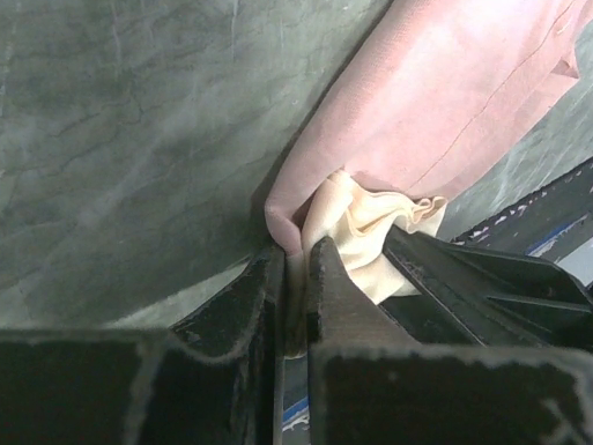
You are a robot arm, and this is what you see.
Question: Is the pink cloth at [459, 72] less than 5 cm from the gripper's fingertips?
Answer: No.

